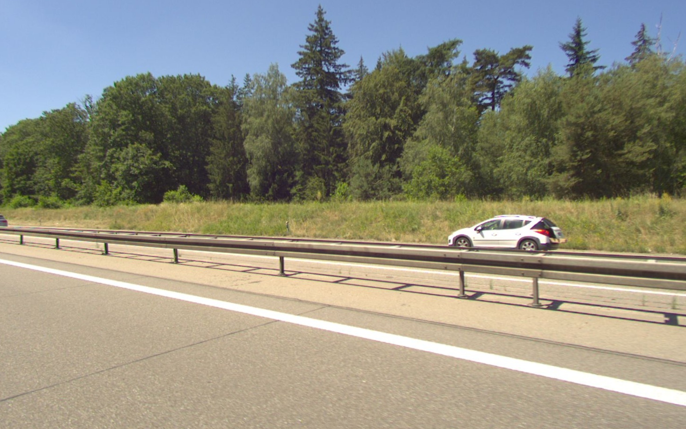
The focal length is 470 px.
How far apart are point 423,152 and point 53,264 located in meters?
39.3

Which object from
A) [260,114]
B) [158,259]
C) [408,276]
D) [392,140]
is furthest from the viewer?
[260,114]

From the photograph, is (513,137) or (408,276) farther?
(513,137)

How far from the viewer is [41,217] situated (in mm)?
70578

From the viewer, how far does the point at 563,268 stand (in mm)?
6464

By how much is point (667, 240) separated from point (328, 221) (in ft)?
66.6

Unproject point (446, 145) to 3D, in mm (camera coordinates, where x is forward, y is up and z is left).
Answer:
(44801, 6322, -9612)

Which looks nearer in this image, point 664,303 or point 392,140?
point 664,303

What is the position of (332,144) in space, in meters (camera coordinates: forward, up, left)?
(62.84, 9.25, 1.48)

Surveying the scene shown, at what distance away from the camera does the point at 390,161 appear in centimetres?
5610

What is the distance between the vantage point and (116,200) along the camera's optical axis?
7243 cm

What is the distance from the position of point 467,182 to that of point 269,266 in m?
33.6

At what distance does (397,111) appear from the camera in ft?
176

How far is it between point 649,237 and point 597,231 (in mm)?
8070

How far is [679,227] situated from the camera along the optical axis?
23.0 metres

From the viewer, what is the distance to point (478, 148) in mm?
49182

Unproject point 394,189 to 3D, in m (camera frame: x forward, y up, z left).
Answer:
(48.39, 2.48, -5.19)

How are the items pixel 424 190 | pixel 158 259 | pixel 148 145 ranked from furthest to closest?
pixel 148 145 > pixel 424 190 > pixel 158 259

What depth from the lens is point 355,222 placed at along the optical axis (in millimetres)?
33909

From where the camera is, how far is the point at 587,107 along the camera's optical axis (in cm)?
3446

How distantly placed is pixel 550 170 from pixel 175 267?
3462cm

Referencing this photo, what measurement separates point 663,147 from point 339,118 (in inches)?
1568

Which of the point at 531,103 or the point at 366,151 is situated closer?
the point at 531,103
